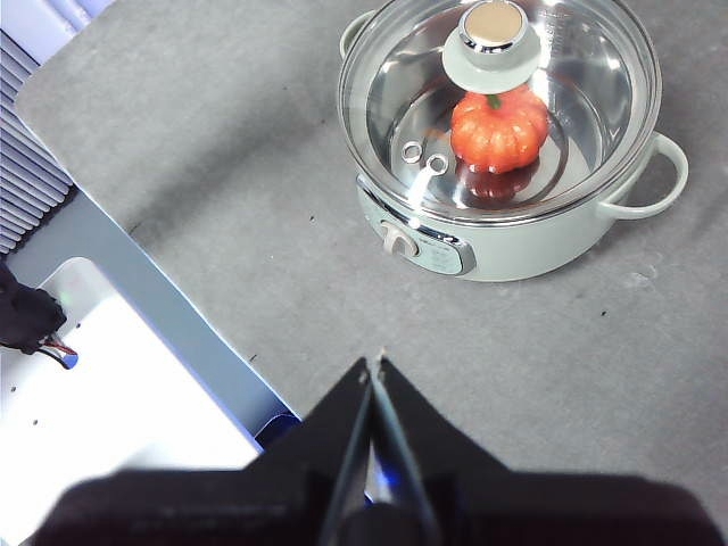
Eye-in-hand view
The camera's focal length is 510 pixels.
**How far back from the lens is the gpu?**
I don't see the gpu anywhere in the frame.

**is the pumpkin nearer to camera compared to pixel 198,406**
yes

